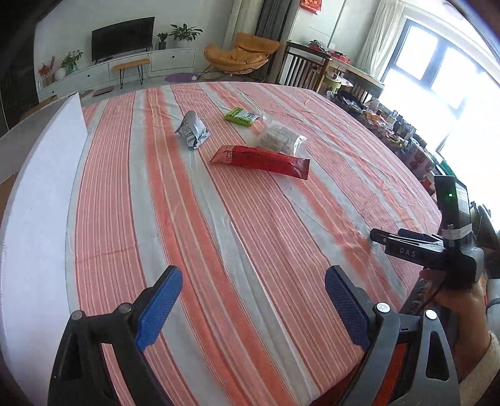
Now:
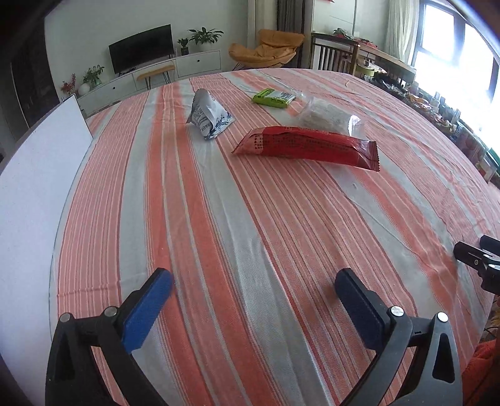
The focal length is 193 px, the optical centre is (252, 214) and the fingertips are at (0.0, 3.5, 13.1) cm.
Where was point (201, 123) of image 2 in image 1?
[188, 137]
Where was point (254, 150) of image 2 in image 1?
[225, 161]
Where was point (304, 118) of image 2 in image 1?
[262, 138]
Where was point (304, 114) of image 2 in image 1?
[262, 135]
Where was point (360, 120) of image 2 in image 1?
[306, 139]
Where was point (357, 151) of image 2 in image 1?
[293, 166]
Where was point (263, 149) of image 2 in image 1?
[232, 161]
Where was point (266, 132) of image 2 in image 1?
[234, 150]
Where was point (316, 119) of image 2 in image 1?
[270, 140]
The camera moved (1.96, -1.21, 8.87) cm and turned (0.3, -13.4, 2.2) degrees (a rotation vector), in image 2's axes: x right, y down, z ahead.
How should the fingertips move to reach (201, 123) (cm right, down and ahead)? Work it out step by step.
Match in image 1: (188, 137)
Lens distortion: too large to triangulate
Estimated depth: about 19.6 cm
Right of the camera: about -5.8 cm
Down from the camera: about -10.3 cm
Offset = (right, down, depth) - fingertips = (-5.8, -10.3, 19.6) - (0.0, 3.5, 13.1) = (-5.8, -13.8, 6.5) cm
Between the fingers? no
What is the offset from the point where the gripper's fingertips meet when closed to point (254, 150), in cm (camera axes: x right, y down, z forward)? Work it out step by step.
Match in image 1: (225, 161)
Lens distortion: small
Corrected for the turn = (225, 161) rotated by (-0.3, 13.4, -2.2) degrees = (268, 163)
Shift in x = 268 - 254 = 14 px
Pixels from centre = 268 - 252 = 16 px
Depth = (focal length * move right - pixels from centre * move ahead) / shift = (193 * 1.96 - 16 * 8.87) / 14 = (378.28 - 141.92) / 14 = 236.36 / 14 = 16.9 cm
Right of the camera: about 0.2 cm
Down from the camera: about -5.9 cm
Offset = (right, down, depth) - fingertips = (0.2, -5.9, 16.9) - (0.0, 3.5, 13.1) = (0.2, -9.4, 3.8) cm
Between the fingers? no
